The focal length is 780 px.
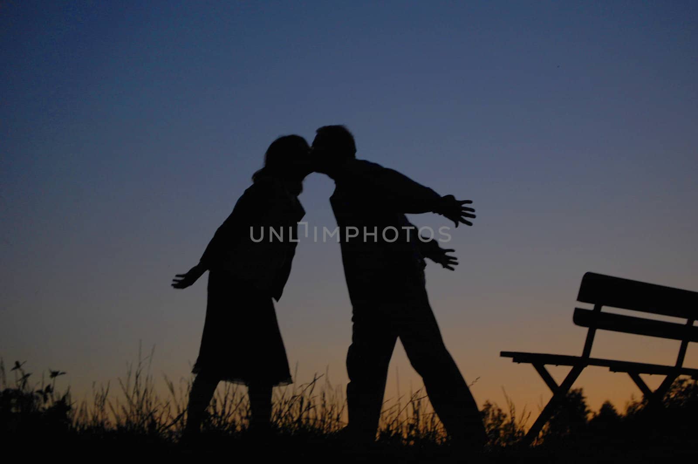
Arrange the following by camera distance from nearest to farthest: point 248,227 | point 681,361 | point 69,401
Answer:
point 69,401 < point 248,227 < point 681,361

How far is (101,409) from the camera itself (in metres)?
3.81

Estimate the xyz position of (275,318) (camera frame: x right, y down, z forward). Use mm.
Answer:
(-419, 497, 4453)

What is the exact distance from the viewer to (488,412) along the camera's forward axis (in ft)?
16.2

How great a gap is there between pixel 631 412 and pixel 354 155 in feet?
12.8

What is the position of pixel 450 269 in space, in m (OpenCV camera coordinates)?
(0.59, 0.22, 4.53)

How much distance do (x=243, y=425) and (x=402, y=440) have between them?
856 millimetres

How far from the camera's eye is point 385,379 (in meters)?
4.17

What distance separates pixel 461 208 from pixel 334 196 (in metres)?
0.74

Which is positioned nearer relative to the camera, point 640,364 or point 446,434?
point 446,434

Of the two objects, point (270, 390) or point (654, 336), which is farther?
point (654, 336)

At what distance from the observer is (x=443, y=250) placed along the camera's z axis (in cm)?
453

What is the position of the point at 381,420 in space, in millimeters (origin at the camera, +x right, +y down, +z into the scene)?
(180, 1028, 4230)

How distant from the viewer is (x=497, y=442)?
14.1ft

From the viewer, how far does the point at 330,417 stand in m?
4.11

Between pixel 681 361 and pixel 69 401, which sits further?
pixel 681 361

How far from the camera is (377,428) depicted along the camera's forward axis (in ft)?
13.5

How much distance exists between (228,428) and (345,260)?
108 cm

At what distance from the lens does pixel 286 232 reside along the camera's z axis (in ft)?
14.8

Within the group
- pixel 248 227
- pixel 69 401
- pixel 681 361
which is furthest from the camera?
pixel 681 361

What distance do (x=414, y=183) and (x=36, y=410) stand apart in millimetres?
2142

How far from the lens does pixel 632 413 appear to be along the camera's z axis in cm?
653

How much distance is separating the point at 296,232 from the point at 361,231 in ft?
1.85
